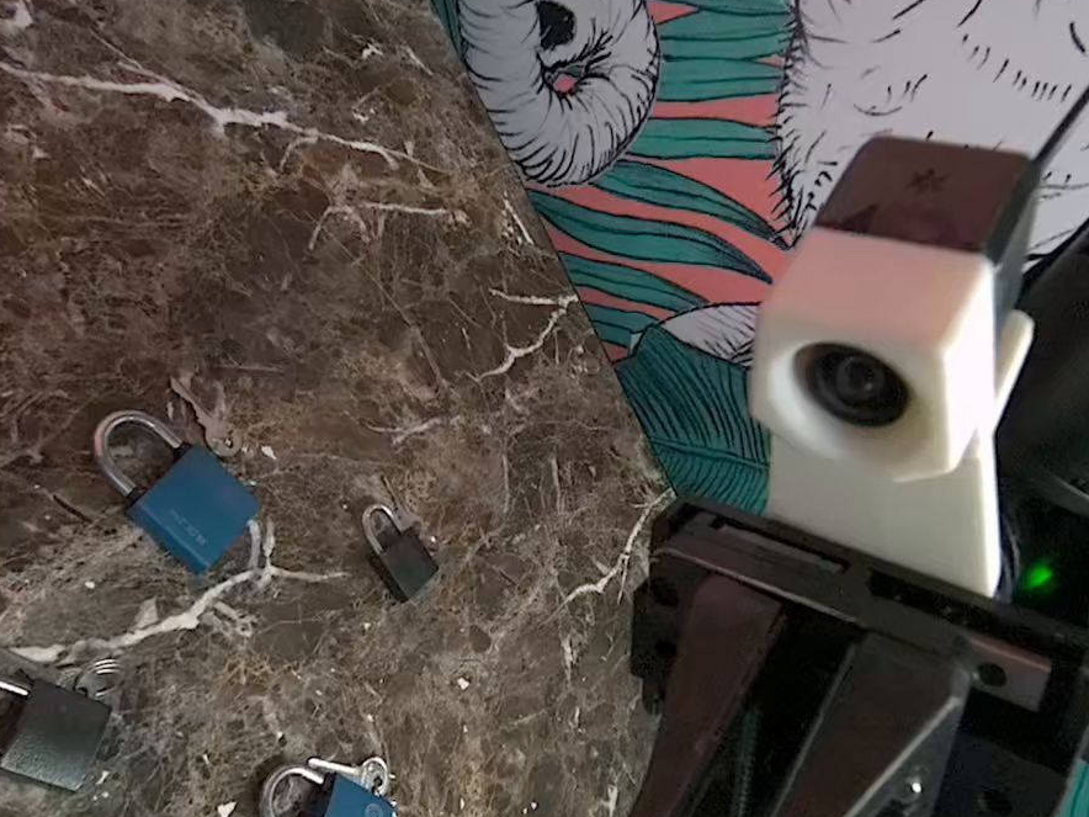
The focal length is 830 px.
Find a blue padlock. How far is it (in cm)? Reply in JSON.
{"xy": [194, 512], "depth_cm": 36.4}
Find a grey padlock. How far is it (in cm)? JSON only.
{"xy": [63, 722], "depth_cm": 30.3}
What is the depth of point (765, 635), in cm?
17.1
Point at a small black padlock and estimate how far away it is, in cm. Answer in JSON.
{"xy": [399, 553], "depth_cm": 45.3}
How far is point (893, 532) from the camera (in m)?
0.179
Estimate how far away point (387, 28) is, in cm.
62.8
